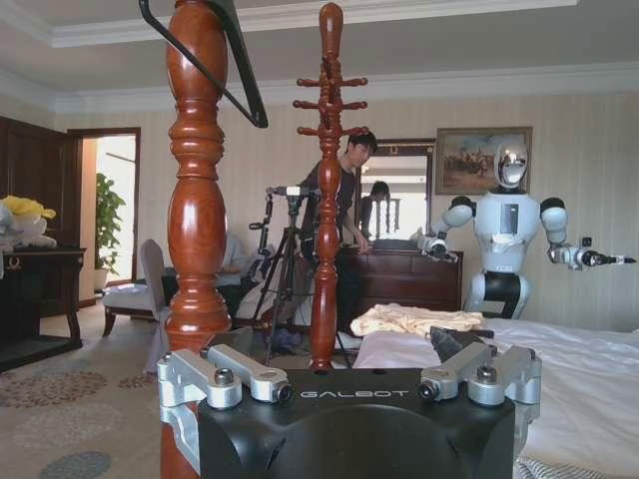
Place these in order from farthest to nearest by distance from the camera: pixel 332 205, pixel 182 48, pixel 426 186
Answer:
pixel 426 186, pixel 332 205, pixel 182 48

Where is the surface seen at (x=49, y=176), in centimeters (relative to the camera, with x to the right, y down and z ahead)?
(-293.9, -74.6, 420.9)

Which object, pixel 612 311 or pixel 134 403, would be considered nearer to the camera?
pixel 134 403

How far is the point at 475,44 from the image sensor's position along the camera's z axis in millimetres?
3063

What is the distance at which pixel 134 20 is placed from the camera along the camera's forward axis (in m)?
3.113

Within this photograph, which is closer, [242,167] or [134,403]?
[134,403]

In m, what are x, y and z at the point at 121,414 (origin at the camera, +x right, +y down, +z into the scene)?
(-1.042, 0.882, 2.030)

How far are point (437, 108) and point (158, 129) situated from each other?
2.908 meters

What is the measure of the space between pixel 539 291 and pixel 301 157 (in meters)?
2.544

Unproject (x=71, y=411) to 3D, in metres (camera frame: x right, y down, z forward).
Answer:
(-1.308, 0.871, 2.039)

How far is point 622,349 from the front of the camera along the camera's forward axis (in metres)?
1.339

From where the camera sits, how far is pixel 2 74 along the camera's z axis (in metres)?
3.840

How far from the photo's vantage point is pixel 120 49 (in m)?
3.311

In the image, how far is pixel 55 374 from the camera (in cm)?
254.4

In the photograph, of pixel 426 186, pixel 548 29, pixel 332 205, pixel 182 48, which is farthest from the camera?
pixel 426 186

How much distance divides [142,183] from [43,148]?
1.076m

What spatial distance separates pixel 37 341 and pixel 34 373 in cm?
59.8

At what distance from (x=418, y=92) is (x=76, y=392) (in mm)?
3569

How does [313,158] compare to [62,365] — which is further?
[313,158]

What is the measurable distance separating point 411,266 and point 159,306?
1949 millimetres

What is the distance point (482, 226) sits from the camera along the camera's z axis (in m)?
1.887

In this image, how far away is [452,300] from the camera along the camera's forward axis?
319.3 centimetres

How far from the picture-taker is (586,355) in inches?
47.78
